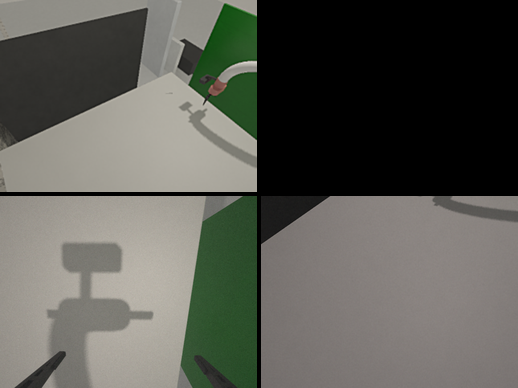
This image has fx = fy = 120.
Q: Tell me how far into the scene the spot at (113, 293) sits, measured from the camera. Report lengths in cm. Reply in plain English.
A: Around 19 centimeters.
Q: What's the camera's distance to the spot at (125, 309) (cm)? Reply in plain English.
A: Roughly 20 centimeters.
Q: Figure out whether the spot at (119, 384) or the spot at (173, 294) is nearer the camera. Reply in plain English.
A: The spot at (173, 294) is the nearer one.
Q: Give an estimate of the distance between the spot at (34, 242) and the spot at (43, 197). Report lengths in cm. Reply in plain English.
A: The distance is about 6 centimeters.
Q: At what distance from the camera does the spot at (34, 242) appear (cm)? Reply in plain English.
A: 18 centimeters.
